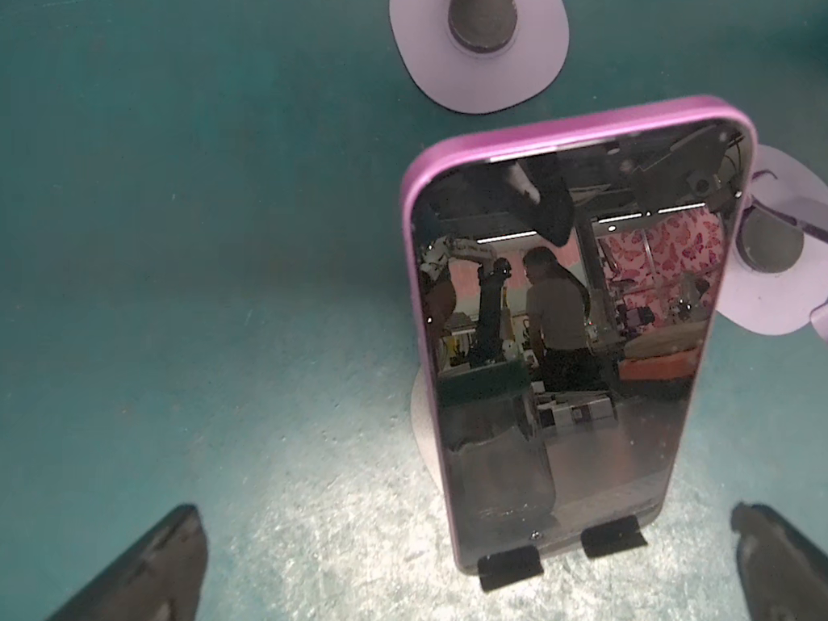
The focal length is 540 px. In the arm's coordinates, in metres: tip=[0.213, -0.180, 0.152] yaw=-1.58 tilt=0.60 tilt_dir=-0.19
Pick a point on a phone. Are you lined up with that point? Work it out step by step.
Phone: pixel (574, 337)
Going straight down, the gripper lands at: (439, 468)
Error right in the picture ≈ 0.029 m
Error up in the picture ≈ 0.031 m
Picture right, in the arm's axes = (cos(yaw), sin(yaw)) = (cos(-1.58), sin(-1.58)) = (-0.009, -1.000)
Picture up, in the arm's axes = (-sin(yaw), cos(yaw)) = (1.000, -0.009)
Move = error right · picture right + error up · picture up = 0.029 · (-0.009, -1.000) + 0.031 · (1.000, -0.009) = (0.031, -0.029) m
New position = tip + move = (0.213, -0.180) + (0.031, -0.029) = (0.244, -0.209) m
Distance to move = √(0.031² + (-0.029)²) = 0.042 m
Lined up (within 0.02 m)? 0.042 ≥ 0.02, so no
